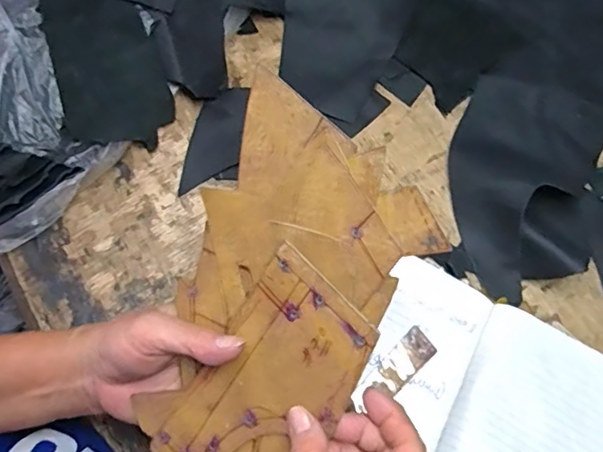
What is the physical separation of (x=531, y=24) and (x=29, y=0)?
16.77 inches

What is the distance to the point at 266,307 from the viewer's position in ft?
0.928

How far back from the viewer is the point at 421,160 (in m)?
0.450

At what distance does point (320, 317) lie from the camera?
279 millimetres

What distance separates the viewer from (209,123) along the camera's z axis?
17.47 inches

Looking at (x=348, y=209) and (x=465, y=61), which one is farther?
(x=465, y=61)

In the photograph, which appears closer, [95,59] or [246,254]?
[246,254]

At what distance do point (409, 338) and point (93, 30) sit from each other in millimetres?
332

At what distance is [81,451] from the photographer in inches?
12.72

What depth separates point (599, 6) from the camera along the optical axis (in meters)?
0.506

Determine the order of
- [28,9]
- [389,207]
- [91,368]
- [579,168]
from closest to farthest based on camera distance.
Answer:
[389,207] < [91,368] < [28,9] < [579,168]

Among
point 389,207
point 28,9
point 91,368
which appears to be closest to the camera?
point 389,207

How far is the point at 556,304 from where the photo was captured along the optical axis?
0.421 m

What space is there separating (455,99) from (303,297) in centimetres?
27.4

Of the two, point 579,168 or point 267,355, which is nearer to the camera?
point 267,355

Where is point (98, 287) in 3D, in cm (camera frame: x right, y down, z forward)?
(-15.4, 4.6, 39.6)

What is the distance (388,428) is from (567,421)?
0.559ft

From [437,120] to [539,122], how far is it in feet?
0.285

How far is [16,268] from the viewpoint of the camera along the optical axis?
1.293 feet

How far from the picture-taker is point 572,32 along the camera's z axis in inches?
19.55

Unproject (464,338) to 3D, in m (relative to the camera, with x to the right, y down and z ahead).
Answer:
(0.117, 0.081, 0.389)

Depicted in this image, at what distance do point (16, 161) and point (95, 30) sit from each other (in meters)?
0.117

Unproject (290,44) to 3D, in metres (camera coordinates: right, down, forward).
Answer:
(-0.010, -0.160, 0.469)
